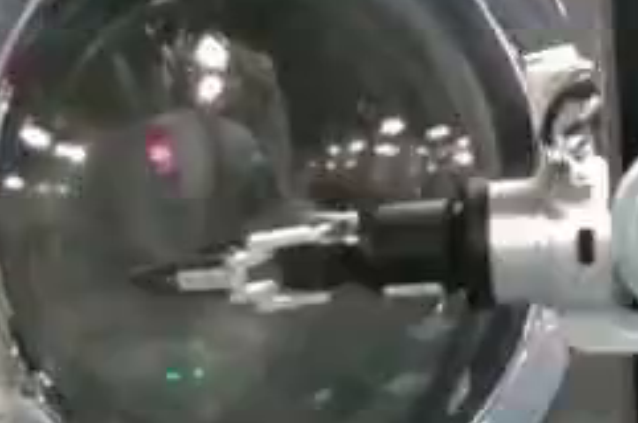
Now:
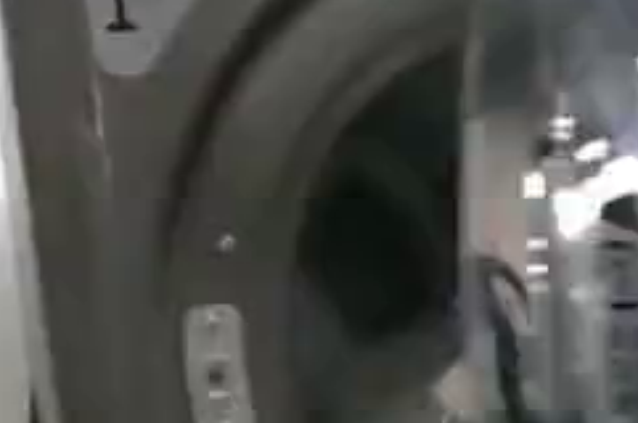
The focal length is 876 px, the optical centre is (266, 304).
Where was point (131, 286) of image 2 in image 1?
out of view
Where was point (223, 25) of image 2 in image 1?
out of view
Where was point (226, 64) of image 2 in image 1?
out of view
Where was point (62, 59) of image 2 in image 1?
out of view
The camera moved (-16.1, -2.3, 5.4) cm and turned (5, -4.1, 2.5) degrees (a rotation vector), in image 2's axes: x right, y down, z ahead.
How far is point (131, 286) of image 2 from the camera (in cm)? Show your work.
Match in image 1: out of view, so can't triangulate
Depth ≈ 49.4 cm
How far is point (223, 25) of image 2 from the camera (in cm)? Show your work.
Match in image 1: out of view, so can't triangulate
Depth ≈ 50.4 cm
